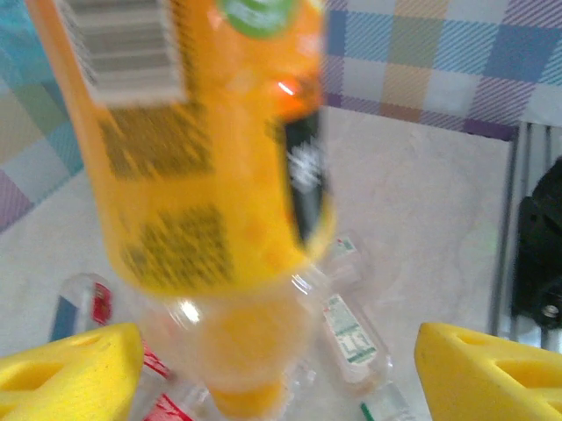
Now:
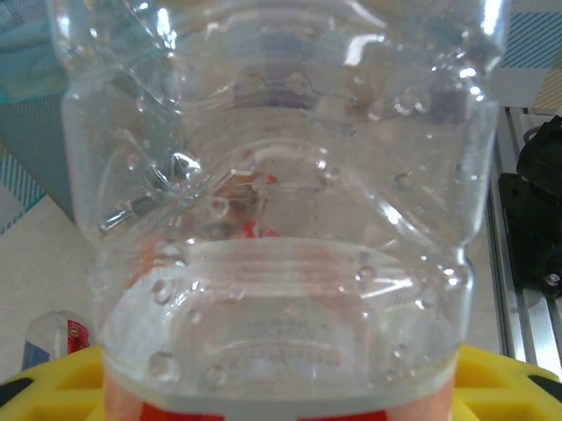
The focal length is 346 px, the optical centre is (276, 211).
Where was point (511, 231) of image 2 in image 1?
[519, 256]
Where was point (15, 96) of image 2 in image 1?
hidden
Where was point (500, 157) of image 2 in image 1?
[527, 178]
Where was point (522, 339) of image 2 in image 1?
hidden
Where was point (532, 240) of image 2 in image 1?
[538, 269]
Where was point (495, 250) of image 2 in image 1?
[499, 272]
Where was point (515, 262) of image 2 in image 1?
[515, 288]
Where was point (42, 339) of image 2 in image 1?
[73, 295]
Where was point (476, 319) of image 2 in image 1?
hidden
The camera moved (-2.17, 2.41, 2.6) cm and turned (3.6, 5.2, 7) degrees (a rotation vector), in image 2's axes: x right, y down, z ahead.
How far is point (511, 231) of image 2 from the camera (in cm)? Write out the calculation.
In image 1: (519, 256)
Lens distortion: small
Corrected for the turn = (519, 256) rotated by (-3.6, -5.2, -7) degrees = (481, 248)
Parallax in x = 481 - 511 = -30 px
Pixels from centre = 481 - 276 = 205 px
Depth = (focal length * move right - pixels from centre * move ahead) / parallax = (346 * (-2.17) - 205 * 2.6) / (-30) = (-750.82 - 533) / (-30) = -1283.82 / (-30) = 42.8 cm
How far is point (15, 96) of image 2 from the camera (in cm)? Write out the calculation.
In image 1: hidden, so can't triangulate
Depth by eye ≈ 32.7 cm
